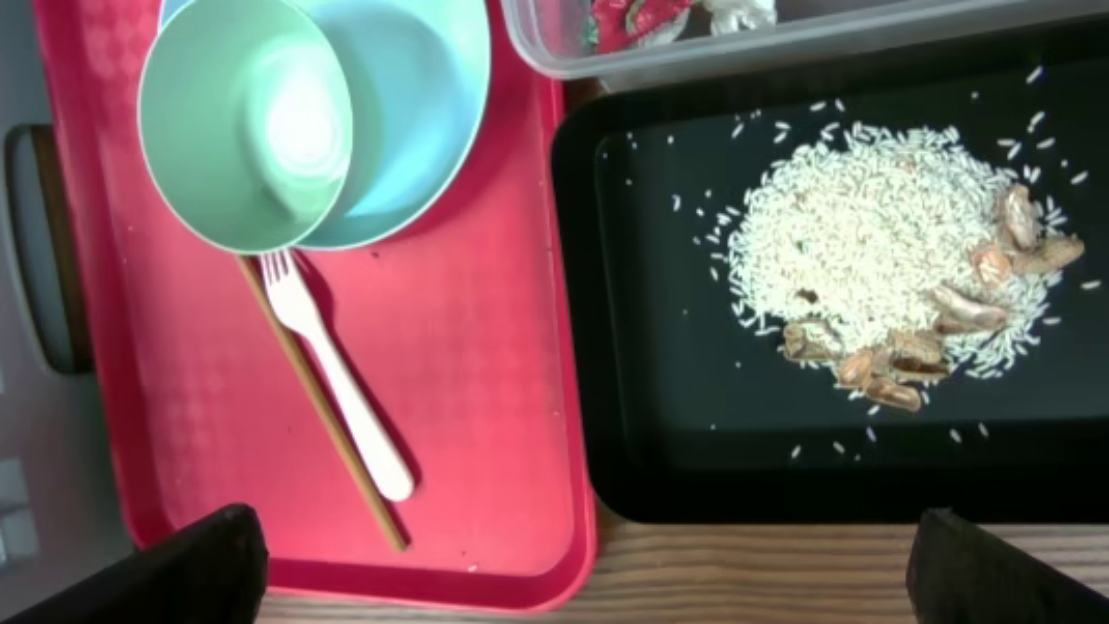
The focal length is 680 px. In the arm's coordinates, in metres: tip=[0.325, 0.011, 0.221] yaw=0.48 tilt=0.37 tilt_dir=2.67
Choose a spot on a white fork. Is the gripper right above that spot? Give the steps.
White fork: at (287, 287)
Going straight down, the gripper lands at: (695, 305)
Gap right in the image ≈ -0.216 m
Gap up in the image ≈ 0.002 m
Image right, in the arm's axes = (cos(yaw), sin(yaw)) = (cos(0.48), sin(0.48)) = (0.887, 0.462)
Image up, in the arm's axes = (-sin(yaw), cos(yaw)) = (-0.462, 0.887)
Move = gap right × image right + gap up × image up = -0.216 × (0.887, 0.462) + 0.002 × (-0.462, 0.887) = (-0.193, -0.098) m
Goal = tip + move = (0.325, 0.011) + (-0.193, -0.098) = (0.132, -0.087) m
Distance to move = √((-0.193)² + (-0.098)²) = 0.216 m
Lined up (within 0.02 m)? 0.216 ≥ 0.02, so no
